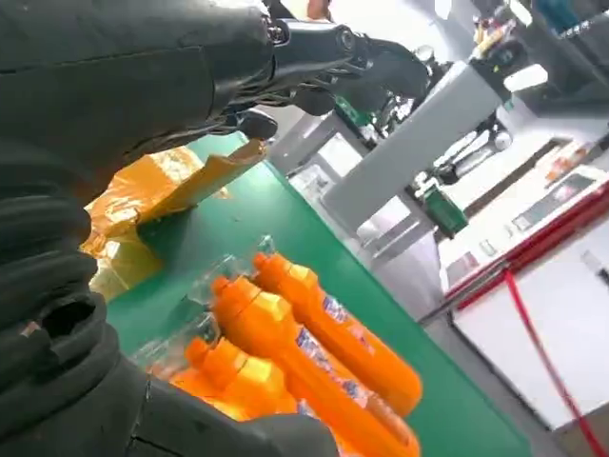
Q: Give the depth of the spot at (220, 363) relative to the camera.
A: Close to 37.3cm.
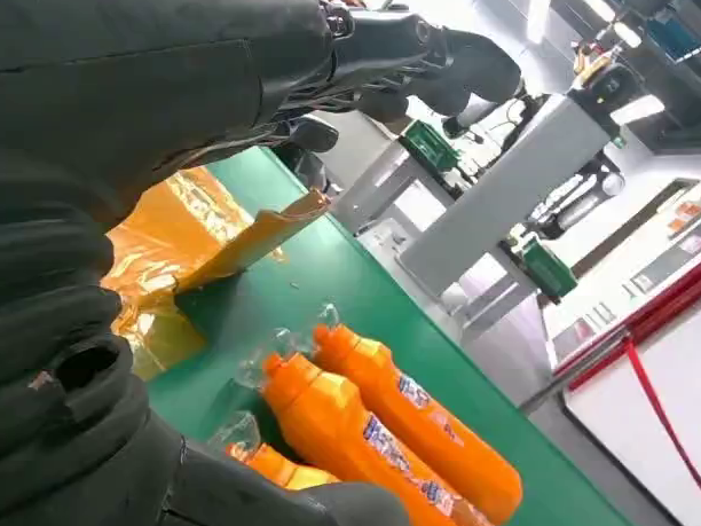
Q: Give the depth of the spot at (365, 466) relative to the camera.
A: Close to 40.2cm.
